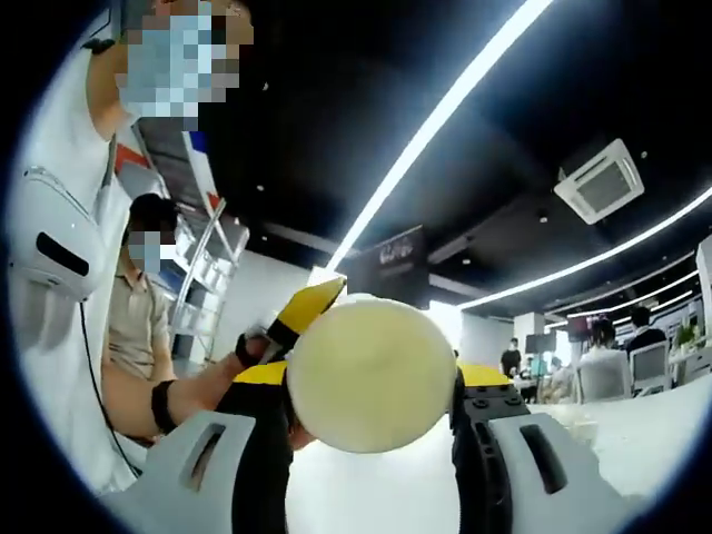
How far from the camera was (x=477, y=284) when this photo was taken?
4896 mm

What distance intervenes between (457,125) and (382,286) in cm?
185.8

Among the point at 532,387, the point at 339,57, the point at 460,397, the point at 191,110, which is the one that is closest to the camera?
the point at 460,397

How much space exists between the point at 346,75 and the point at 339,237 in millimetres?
2880

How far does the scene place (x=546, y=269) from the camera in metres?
3.675

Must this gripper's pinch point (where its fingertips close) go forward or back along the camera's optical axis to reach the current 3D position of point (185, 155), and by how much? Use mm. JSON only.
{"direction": "forward", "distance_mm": 1062}

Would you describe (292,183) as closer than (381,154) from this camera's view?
No

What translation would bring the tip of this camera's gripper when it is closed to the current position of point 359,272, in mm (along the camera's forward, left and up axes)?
(1225, 61, -21)

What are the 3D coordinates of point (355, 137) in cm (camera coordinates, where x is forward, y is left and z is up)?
(231.5, 14.2, 131.6)

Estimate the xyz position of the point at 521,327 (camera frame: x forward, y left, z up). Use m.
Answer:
(5.188, -4.109, -1.858)

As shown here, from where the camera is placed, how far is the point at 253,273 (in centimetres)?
498.9

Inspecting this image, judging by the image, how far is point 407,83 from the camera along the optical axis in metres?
1.653

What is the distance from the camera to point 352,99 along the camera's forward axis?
1887 millimetres

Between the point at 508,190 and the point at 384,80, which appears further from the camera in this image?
the point at 508,190

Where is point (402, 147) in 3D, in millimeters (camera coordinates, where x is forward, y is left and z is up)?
(2340, -364, 1208)

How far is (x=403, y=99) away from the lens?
71.47 inches

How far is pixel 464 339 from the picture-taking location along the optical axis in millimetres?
5478

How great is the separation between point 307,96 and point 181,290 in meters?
2.197

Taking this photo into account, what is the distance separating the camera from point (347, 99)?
1.893 metres

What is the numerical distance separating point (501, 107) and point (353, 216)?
102.13 inches

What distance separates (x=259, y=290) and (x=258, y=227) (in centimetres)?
152.5

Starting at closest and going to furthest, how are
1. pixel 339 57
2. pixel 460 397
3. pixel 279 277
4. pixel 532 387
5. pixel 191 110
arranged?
pixel 460 397 → pixel 339 57 → pixel 191 110 → pixel 532 387 → pixel 279 277

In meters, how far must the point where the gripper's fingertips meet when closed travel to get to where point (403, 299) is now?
0.910

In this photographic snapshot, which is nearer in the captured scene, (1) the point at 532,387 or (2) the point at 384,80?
(2) the point at 384,80

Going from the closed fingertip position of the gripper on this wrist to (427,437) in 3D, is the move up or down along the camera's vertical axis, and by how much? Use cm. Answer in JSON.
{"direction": "down", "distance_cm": 43.4}

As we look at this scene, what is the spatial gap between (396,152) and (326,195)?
1.260m

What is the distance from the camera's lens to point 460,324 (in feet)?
18.623
